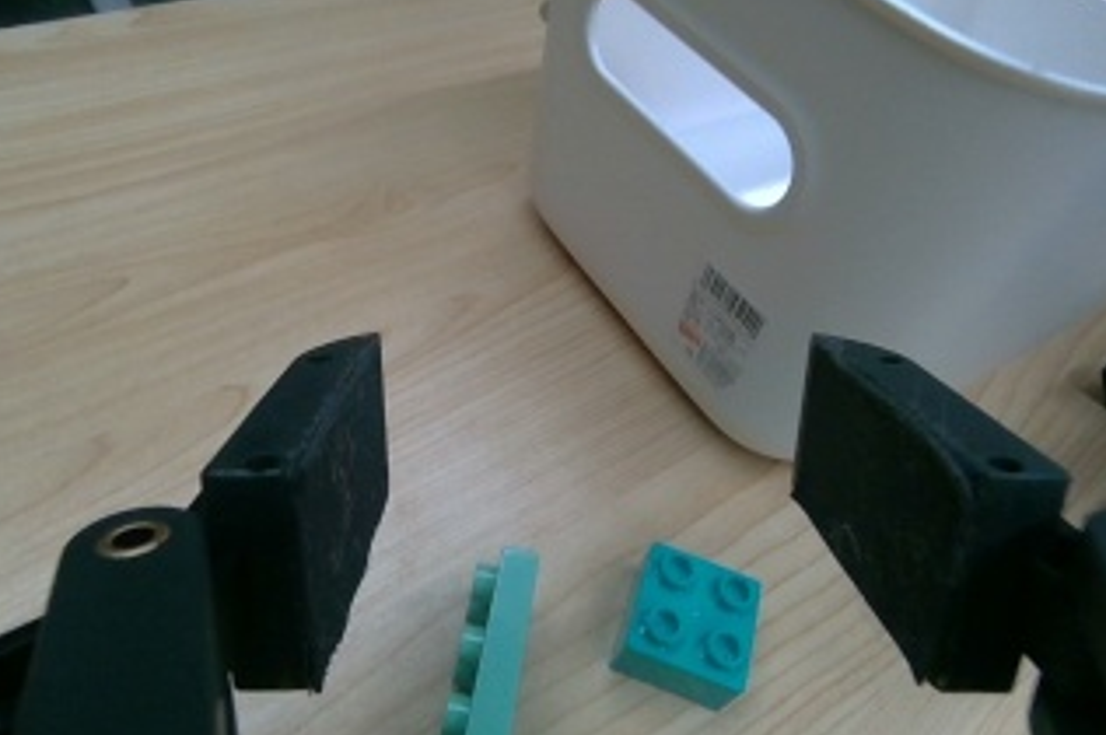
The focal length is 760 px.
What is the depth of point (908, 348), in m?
0.194
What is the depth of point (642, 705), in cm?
20.1
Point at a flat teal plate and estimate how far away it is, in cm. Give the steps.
Location: (491, 656)
Edges: (459, 653), (522, 663)
Size in pixels = √((522 - 459)² + (663 - 653)²) = 64 px
Actual size ≈ 1.5 cm
Distance = focal length × actual size / size in pixels = 760 × 1.5 / 64 = 17.8 cm
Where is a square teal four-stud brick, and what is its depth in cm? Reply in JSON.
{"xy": [684, 617], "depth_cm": 19.6}
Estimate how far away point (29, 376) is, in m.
0.236
